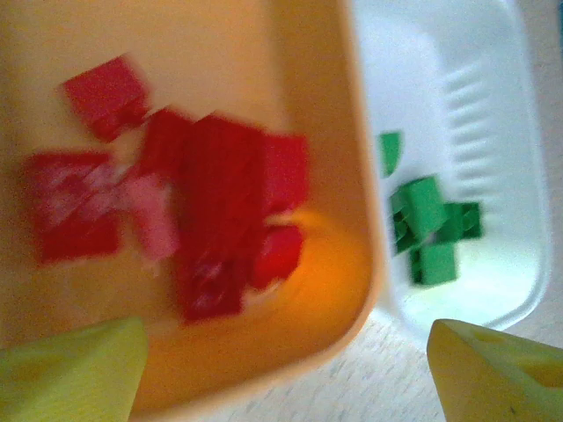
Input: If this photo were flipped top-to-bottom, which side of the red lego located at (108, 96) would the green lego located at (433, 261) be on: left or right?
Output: right
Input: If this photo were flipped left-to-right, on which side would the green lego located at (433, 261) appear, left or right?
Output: left
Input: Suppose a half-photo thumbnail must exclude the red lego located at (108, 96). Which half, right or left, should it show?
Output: right
